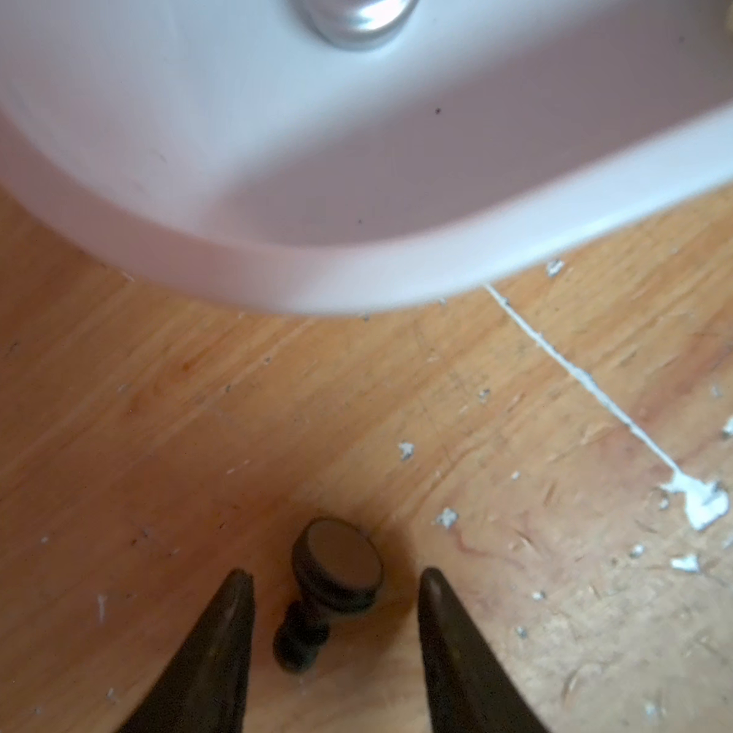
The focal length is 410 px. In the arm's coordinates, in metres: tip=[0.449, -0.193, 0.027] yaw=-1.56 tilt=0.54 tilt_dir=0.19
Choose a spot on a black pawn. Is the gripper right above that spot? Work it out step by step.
Black pawn: pixel (330, 593)
Where the gripper would land: (332, 589)
Error right in the image ~ 0.001 m
Error up in the image ~ 0.004 m
Image right, in the arm's axes = (cos(yaw), sin(yaw)) = (cos(-1.56), sin(-1.56)) = (0.011, -1.000)
Image up, in the arm's axes = (-sin(yaw), cos(yaw)) = (1.000, 0.011)
Move = error right * image right + error up * image up = 0.001 * (0.011, -1.000) + 0.004 * (1.000, 0.011) = (0.004, -0.001) m
New position = tip + move = (0.449, -0.193) + (0.004, -0.001) = (0.453, -0.194) m
Distance to move = sqrt(0.004**2 + (-0.001)**2) = 0.004 m
Lined up (within 0.02 m)? 0.004 < 0.02, so yes
